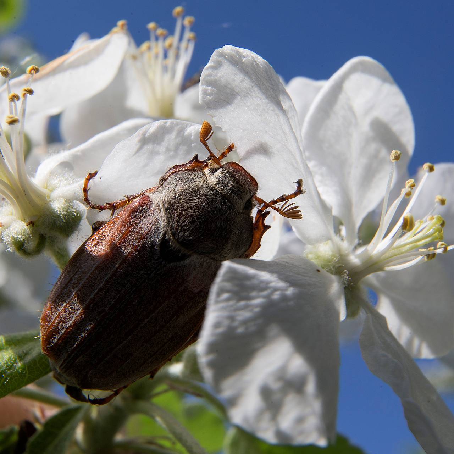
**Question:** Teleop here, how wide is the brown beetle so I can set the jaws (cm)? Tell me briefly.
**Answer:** The width across the brown beetle works out to 1.3cm.

